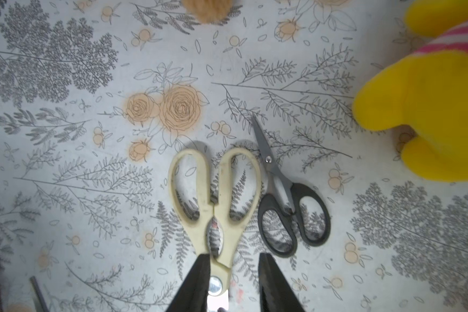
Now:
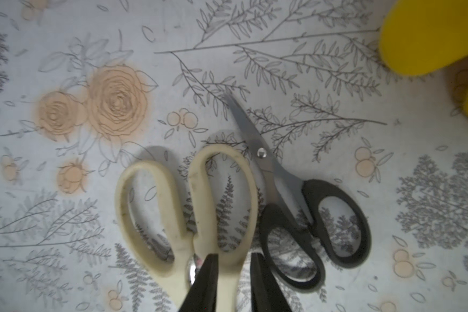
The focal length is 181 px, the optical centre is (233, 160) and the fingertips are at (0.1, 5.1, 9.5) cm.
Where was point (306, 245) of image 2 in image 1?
[288, 226]
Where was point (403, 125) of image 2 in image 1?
[363, 160]
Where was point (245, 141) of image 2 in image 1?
[259, 149]
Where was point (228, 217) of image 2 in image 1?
[239, 198]
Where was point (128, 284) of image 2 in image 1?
[161, 231]
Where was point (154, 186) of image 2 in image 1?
[194, 167]
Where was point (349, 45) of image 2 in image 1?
[335, 103]
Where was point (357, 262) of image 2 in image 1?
[320, 245]
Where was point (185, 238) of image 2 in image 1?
[209, 205]
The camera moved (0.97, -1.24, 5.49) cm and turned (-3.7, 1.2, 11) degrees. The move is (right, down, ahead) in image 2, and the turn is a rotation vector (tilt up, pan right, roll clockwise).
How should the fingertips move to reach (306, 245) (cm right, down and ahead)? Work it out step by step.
Match in image 1: (288, 226)
Lens distortion: small
Corrected for the turn = (288, 226) rotated by (3.7, -1.2, -11) degrees = (293, 202)
Disparity in y = 202 - 245 = -43 px
Pixels from centre = 202 - 160 = 42 px
Depth = (focal length * move down - pixels from centre * move ahead) / disparity = (181 * (-1.24) - 42 * 5.49) / (-43) = (-224.44 - 230.58) / (-43) = -455.02 / (-43) = 10.6 cm
Right of the camera ~ 4.3 cm
Down from the camera ~ 4.6 cm
From the fingertips = (right, down, depth) - fingertips = (4.3, 4.6, 10.6) - (0.1, 5.1, 9.5) = (4.2, -0.5, 1.1) cm
If I closed now, would that point be between the fingertips? maybe
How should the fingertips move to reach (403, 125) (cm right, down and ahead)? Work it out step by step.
Match in image 1: (363, 160)
Lens distortion: small
Corrected for the turn = (363, 160) rotated by (3.7, -1.2, -11) degrees = (355, 124)
Disparity in x = 355 - 403 = -48 px
Pixels from centre = 355 - 233 = 122 px
Depth = (focal length * move right - pixels from centre * move ahead) / disparity = (181 * 0.97 - 122 * 5.49) / (-48) = (175.57 - 669.78) / (-48) = -494.21 / (-48) = 10.3 cm
Right of the camera ~ 9.7 cm
Down from the camera ~ -1.8 cm
From the fingertips = (right, down, depth) - fingertips = (9.7, -1.8, 10.3) - (0.1, 5.1, 9.5) = (9.6, -6.9, 0.8) cm
If I closed now, would that point be between the fingertips? no
